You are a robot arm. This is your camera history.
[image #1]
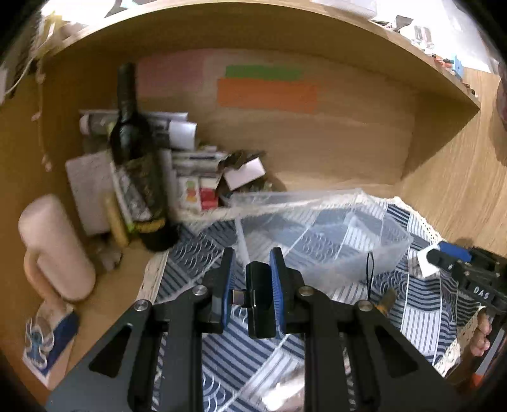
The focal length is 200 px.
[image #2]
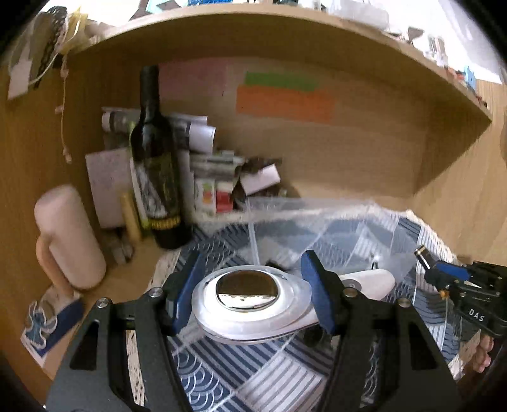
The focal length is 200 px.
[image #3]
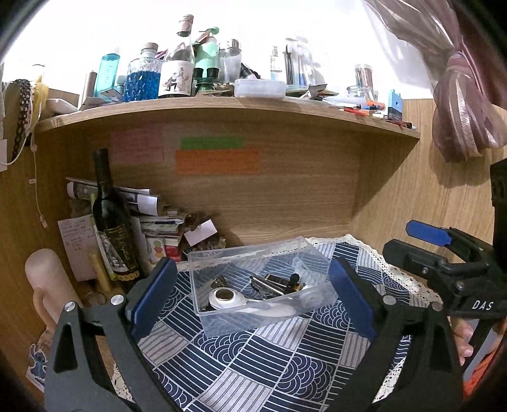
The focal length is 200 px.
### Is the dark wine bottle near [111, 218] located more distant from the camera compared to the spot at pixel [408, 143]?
Nope.

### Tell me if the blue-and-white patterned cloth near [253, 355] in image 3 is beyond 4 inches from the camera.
Yep.

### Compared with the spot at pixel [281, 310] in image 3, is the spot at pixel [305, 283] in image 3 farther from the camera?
Yep.

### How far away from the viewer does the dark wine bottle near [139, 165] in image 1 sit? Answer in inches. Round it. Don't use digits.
Eight inches.

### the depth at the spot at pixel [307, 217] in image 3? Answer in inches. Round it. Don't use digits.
Twenty-two inches.

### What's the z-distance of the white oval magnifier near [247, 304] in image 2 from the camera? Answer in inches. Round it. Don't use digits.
Three inches.

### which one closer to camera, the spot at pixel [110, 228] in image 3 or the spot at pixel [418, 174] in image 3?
The spot at pixel [110, 228] in image 3.

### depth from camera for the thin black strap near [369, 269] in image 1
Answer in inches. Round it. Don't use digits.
Nine inches.

